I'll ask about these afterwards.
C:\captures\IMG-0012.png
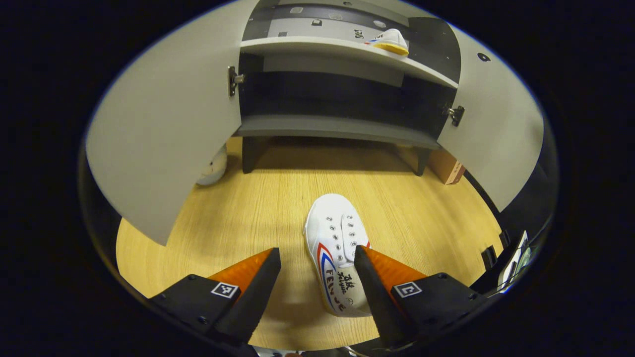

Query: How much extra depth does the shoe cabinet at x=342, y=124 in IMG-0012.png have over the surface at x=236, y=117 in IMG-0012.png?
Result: 0.060 m.
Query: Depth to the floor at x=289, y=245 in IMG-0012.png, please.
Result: 0.228 m.
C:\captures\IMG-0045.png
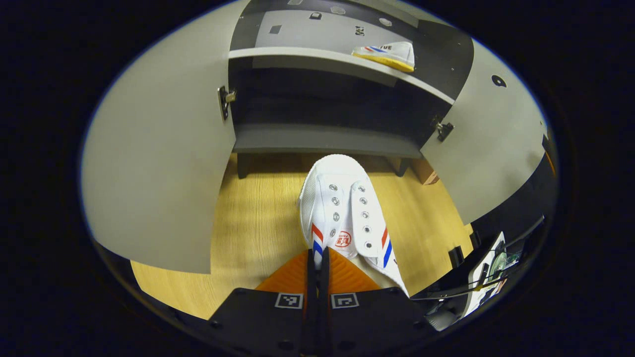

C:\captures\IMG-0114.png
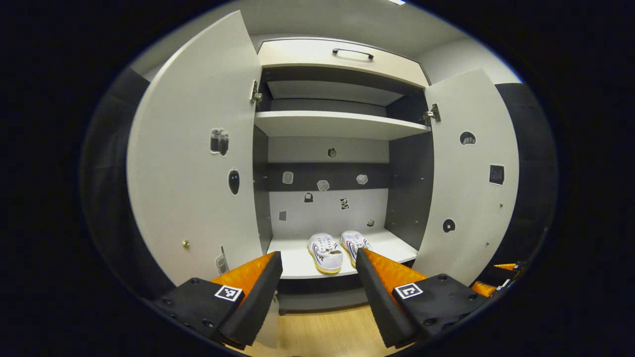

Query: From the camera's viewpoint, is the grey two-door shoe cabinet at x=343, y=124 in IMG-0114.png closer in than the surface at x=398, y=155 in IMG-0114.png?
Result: Yep.
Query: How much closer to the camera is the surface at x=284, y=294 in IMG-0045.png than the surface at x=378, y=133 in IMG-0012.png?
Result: 0.222 m.
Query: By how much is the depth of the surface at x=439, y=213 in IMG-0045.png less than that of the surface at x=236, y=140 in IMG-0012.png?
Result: 0.144 m.
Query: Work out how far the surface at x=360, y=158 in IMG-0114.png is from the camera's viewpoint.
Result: 0.618 m.
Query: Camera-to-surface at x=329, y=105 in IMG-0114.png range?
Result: 0.574 m.
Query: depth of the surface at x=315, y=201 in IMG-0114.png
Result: 0.617 m.
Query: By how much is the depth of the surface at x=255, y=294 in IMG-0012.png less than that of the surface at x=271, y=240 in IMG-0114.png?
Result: 0.473 m.
